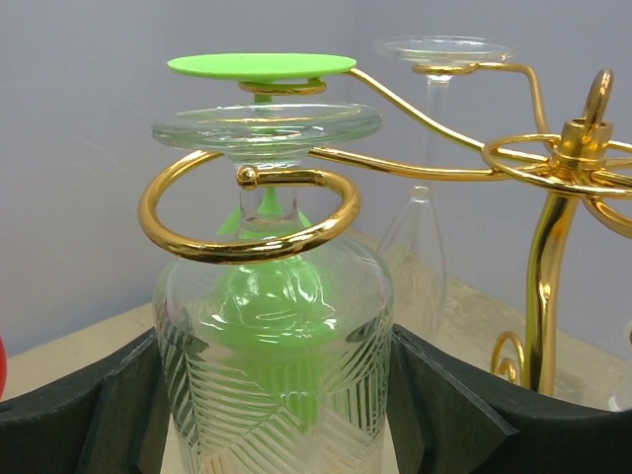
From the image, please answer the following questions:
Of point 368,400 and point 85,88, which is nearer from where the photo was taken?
point 368,400

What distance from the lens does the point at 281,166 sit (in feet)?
0.337

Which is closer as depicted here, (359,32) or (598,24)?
(598,24)

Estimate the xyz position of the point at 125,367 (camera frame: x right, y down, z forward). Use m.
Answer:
(-0.047, 0.032, 0.102)

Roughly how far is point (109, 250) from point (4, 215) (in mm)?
126

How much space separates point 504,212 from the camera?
23.49 inches

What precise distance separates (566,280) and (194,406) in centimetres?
57.1

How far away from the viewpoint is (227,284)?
102mm

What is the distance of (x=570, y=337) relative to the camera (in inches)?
22.21

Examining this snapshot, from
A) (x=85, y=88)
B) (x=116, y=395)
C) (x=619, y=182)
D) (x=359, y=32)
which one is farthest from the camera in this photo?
(x=359, y=32)

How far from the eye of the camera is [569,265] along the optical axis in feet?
1.816

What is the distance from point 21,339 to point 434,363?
55.4 centimetres

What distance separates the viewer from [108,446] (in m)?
0.095

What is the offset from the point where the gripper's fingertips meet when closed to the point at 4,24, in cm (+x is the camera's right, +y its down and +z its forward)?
(-28.1, -23.9, 23.7)

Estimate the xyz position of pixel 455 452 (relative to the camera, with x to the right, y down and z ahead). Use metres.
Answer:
(0.031, 0.049, 0.098)

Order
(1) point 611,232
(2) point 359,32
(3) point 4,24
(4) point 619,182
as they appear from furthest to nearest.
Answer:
(2) point 359,32 → (1) point 611,232 → (3) point 4,24 → (4) point 619,182

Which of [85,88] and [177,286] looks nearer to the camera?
[177,286]

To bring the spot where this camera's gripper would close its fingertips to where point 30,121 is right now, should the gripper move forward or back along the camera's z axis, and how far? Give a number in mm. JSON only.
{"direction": "forward", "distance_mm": 278}

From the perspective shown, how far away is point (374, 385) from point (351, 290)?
0.094 ft

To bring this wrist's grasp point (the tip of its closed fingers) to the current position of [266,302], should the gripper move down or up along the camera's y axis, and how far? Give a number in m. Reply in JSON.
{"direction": "up", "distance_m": 0.022}

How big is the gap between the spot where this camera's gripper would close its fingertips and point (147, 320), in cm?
44.6

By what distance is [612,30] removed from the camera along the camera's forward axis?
46.8 cm

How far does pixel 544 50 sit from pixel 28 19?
55.5 centimetres

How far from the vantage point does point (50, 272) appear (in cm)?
49.1

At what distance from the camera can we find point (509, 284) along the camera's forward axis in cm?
61.6

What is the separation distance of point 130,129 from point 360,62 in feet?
1.245

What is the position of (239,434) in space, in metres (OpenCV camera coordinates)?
(-0.019, 0.049, 0.103)
